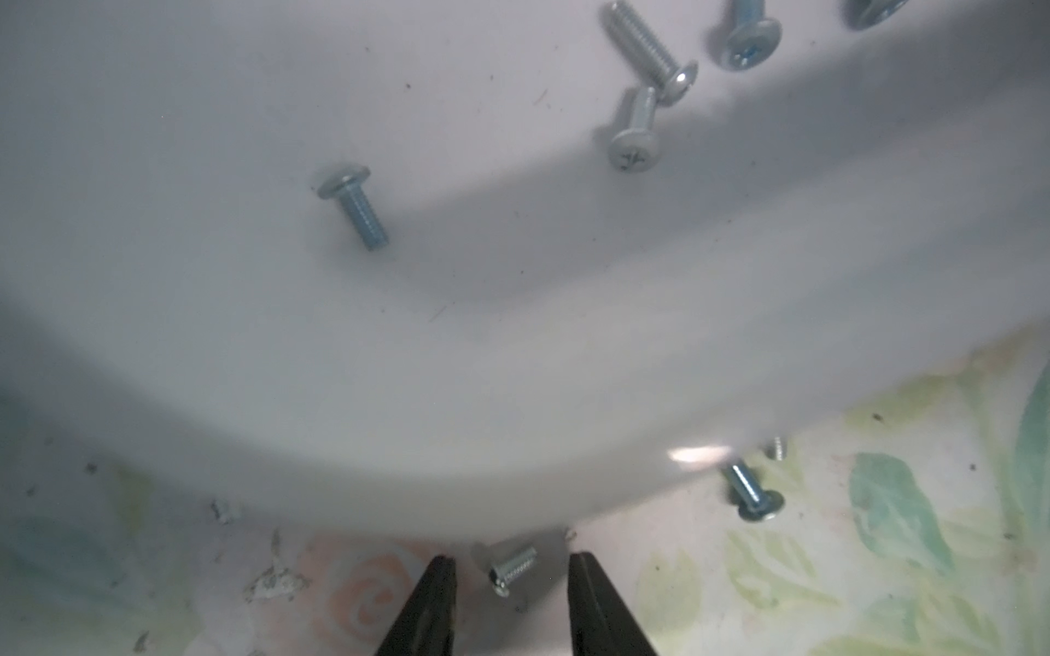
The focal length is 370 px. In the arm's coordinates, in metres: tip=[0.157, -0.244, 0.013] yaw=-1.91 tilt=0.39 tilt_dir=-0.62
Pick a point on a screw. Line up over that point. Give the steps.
Screw: pixel (672, 78)
Where the gripper would land: (512, 547)
Gap right in the picture: about 0.038 m
Gap up in the picture: about 0.112 m
Picture right, in the arm's axes = (cos(yaw), sin(yaw)) = (cos(-1.91), sin(-1.91)) = (-0.333, -0.943)
Picture up, in the arm's axes = (-sin(yaw), cos(yaw)) = (0.943, -0.333)
Move = gap right * picture right + gap up * picture up = 0.038 * (-0.333, -0.943) + 0.112 * (0.943, -0.333) = (0.093, -0.073) m
Goal = tip + move = (0.157, -0.244) + (0.093, -0.073) = (0.250, -0.317) m
Distance to move = sqrt(0.093^2 + (-0.073)^2) = 0.118 m
Already lined up (within 0.02 m)? 0.118 >= 0.02, so no
